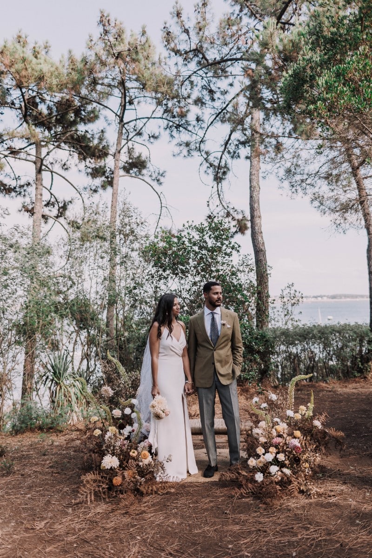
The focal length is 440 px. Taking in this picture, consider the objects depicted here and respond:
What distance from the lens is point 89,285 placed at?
26.2 ft

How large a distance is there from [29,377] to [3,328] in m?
0.97

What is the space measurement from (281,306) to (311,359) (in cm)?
130

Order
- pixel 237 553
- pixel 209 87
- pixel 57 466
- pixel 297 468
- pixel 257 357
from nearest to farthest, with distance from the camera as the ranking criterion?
pixel 237 553 → pixel 297 468 → pixel 57 466 → pixel 257 357 → pixel 209 87

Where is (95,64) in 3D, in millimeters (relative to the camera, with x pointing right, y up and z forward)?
(-2076, 4915, 10125)

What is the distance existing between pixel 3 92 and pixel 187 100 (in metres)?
4.54

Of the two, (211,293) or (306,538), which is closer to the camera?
(306,538)

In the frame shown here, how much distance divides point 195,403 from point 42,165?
21.2ft

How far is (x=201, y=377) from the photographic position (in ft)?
14.1

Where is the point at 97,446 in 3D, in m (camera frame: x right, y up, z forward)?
(-0.82, -1.55, 4.08)

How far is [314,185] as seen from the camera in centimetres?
1015

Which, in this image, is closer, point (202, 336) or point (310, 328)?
point (202, 336)

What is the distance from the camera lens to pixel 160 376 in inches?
165

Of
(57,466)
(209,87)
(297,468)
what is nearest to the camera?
(297,468)

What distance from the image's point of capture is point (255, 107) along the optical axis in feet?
27.5

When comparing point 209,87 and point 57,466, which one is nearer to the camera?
point 57,466

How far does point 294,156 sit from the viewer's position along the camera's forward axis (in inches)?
375

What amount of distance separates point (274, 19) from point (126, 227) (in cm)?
450

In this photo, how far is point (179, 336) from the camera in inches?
169

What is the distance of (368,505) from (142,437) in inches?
82.9

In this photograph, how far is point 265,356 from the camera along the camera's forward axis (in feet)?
28.6

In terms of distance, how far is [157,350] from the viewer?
165 inches

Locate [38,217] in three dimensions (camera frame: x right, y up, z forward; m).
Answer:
(-3.28, 1.36, 9.83)
